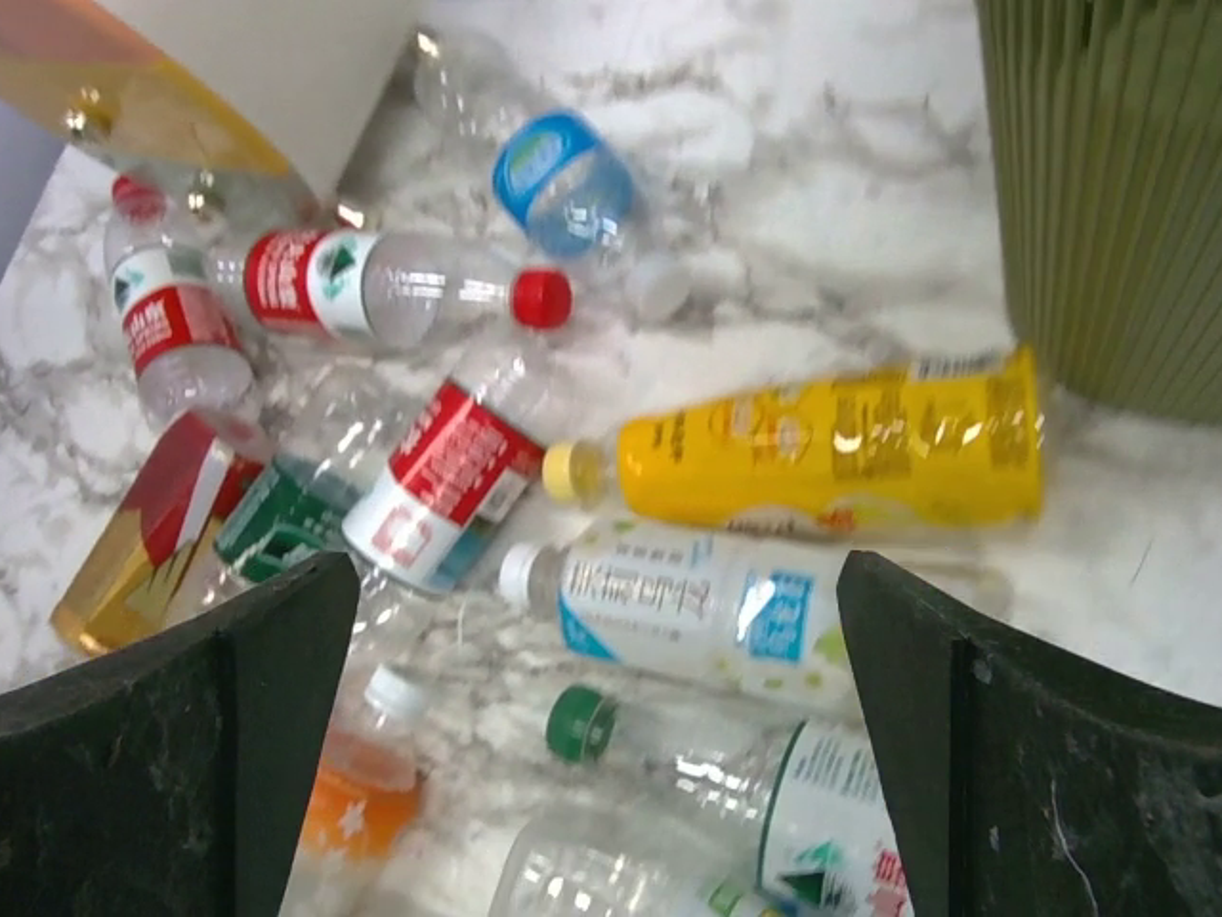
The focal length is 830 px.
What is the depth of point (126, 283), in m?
0.505
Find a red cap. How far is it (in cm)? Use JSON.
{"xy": [543, 295], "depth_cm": 41.1}
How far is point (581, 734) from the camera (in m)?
0.335
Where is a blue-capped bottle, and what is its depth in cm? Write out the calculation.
Position in the image: (566, 186)
Endpoints: (505, 207), (595, 132)
Apparent size = √((595 - 505)² + (207 - 132)²) = 117 px
Physical size ≈ 5.9 cm
Depth = focal length · physical size / apparent size = 830 · 5.9 / 117 = 41.9 cm
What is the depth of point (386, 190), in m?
0.537
